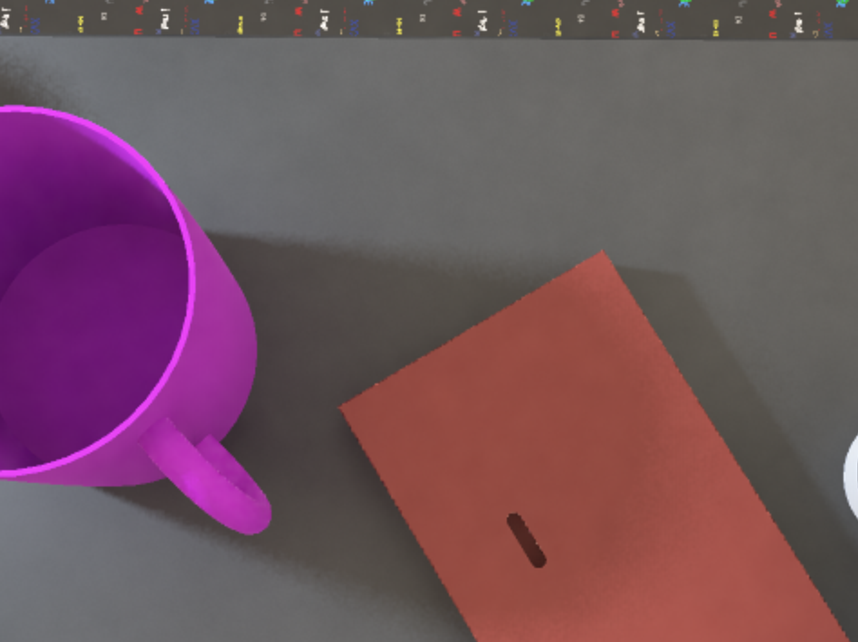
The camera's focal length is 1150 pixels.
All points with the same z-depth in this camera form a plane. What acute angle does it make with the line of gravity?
78°
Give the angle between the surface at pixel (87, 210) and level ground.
87°
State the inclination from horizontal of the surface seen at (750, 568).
0°
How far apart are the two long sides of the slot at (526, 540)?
0.5 centimetres
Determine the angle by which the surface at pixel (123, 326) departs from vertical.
90°
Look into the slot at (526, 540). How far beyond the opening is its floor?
0.6 centimetres
